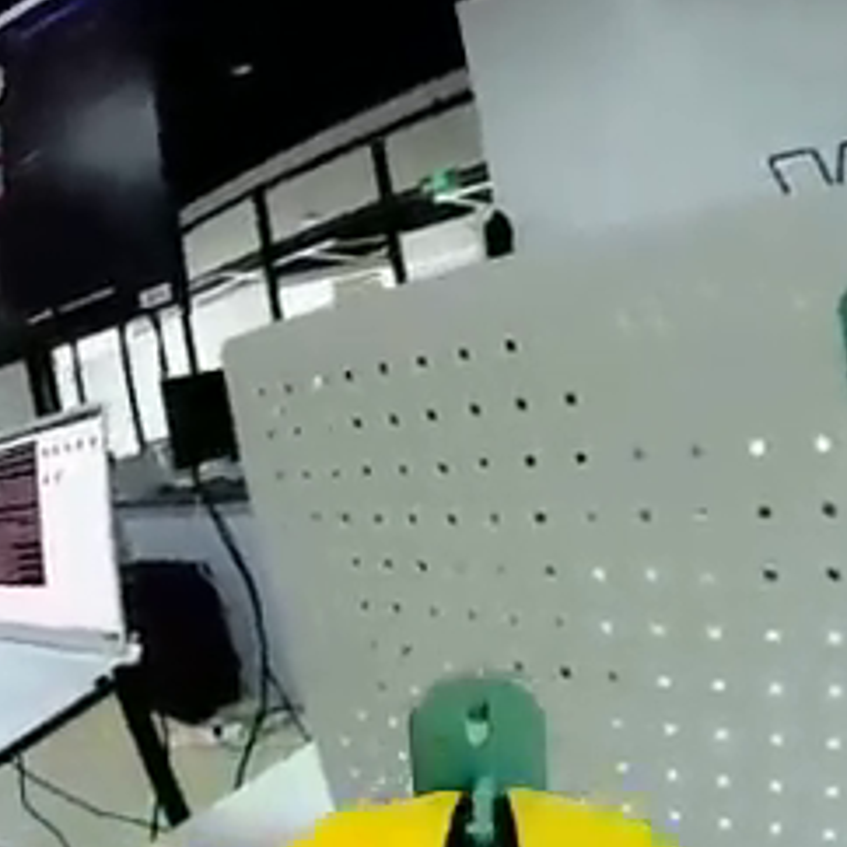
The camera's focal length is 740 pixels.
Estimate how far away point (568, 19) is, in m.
2.56
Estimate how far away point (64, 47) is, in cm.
52.5
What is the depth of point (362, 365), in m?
0.38
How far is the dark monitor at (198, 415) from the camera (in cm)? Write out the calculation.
True size ≈ 35.7 cm
Edge pixels: (191, 374), (206, 461)
Apparent size = √((206 − 191)² + (461 − 374)²) = 88 px
Distance = focal length × true size ÷ apparent size = 740 × 35.7 ÷ 88 = 300.2 cm
